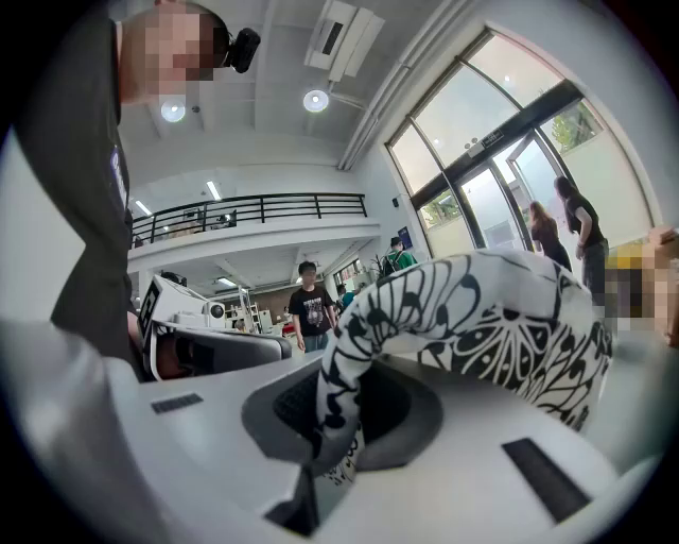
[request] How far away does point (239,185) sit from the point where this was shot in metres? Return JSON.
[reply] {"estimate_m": 3.08}
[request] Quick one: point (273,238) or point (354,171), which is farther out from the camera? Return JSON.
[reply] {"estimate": "point (354,171)"}
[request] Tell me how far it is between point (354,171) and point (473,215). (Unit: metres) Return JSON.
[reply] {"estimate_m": 3.49}
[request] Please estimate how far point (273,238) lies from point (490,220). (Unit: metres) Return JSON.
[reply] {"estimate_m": 3.71}
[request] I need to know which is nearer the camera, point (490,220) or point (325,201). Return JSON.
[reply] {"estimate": "point (490,220)"}
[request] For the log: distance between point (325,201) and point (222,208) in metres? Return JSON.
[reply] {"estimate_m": 2.33}
